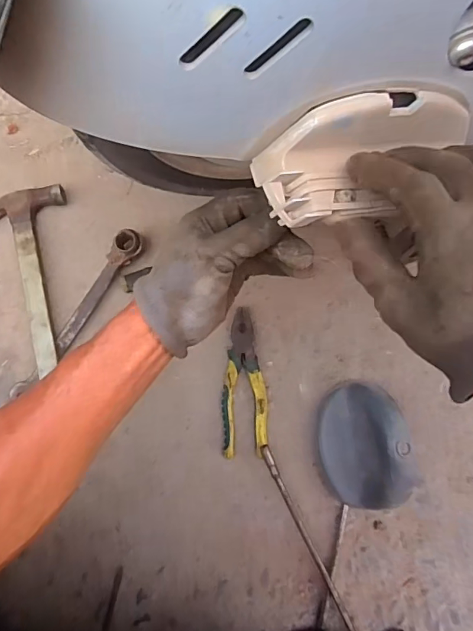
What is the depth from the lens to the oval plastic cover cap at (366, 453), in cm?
57.0
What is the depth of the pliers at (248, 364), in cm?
61.2
